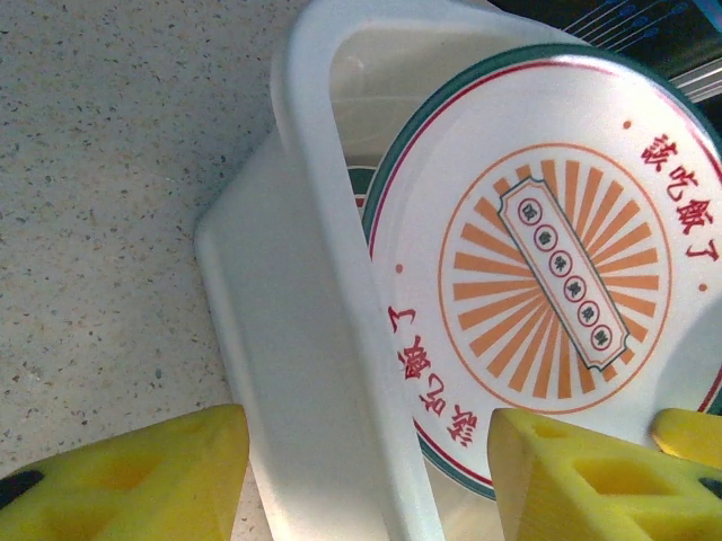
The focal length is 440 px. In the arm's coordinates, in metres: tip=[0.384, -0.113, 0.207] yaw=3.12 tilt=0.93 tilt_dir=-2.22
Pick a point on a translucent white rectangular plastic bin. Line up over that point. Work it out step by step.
Translucent white rectangular plastic bin: pixel (299, 315)
Where the gripper would land: (154, 395)
Offset right in the picture ≈ 0.020 m
Offset up in the picture ≈ 0.033 m
Picture right, in the arm's axes = (cos(yaw), sin(yaw)) = (cos(3.12), sin(3.12)) = (-1.000, 0.022)
Picture up, in the arm's axes = (-sin(yaw), cos(yaw)) = (-0.022, -1.000)
Move = offset right · picture right + offset up · picture up = 0.020 · (-1.000, 0.022) + 0.033 · (-0.022, -1.000) = (-0.021, -0.033) m
Target = tip + move = (0.384, -0.113) + (-0.021, -0.033) = (0.363, -0.146) m
Distance to move = √((-0.021)² + (-0.033)²) = 0.039 m
Lined up to begin with (within 0.02 m)? 0.039 ≥ 0.02, so no
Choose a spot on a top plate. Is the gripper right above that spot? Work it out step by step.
Top plate: pixel (543, 214)
Where the gripper would land: (154, 395)
Offset right in the picture ≈ 0.100 m
Offset up in the picture ≈ 0.076 m
Picture right, in the arm's axes = (cos(yaw), sin(yaw)) = (cos(3.12), sin(3.12)) = (-1.000, 0.022)
Picture up, in the arm's axes = (-sin(yaw), cos(yaw)) = (-0.022, -1.000)
Move = offset right · picture right + offset up · picture up = 0.100 · (-1.000, 0.022) + 0.076 · (-0.022, -1.000) = (-0.102, -0.074) m
Target = tip + move = (0.384, -0.113) + (-0.102, -0.074) = (0.282, -0.187) m
Distance to move = √((-0.102)² + (-0.074)²) = 0.126 m
Lined up (within 0.02 m)? 0.126 ≥ 0.02, so no
